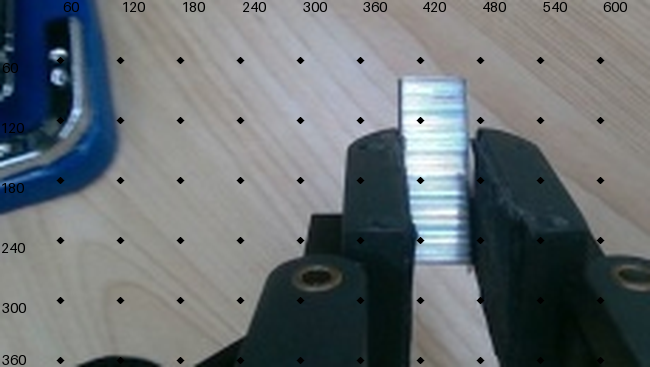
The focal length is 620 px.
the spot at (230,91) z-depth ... 190mm
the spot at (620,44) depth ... 179mm
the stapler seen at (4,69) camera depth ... 172mm
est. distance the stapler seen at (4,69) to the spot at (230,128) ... 61mm
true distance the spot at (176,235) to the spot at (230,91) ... 47mm
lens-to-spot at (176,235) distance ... 172mm
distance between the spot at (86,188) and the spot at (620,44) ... 165mm
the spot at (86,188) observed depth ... 182mm
